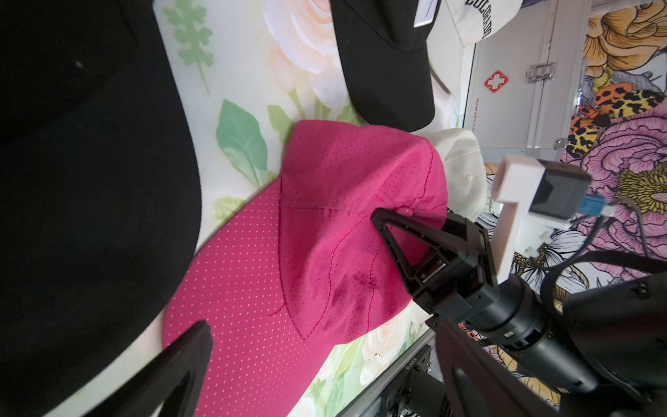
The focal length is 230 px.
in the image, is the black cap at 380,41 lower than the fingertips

No.

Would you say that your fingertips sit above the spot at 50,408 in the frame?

Yes.

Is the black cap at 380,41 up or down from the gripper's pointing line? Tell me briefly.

It's up in the gripper's frame.

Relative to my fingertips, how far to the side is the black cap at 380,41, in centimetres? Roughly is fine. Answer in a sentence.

The lateral offset of the black cap at 380,41 from the gripper fingertips is 5 cm right.

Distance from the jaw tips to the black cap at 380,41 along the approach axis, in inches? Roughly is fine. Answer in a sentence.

Measured along the approach axis, the fingertips are short of the black cap at 380,41 by 7 in.

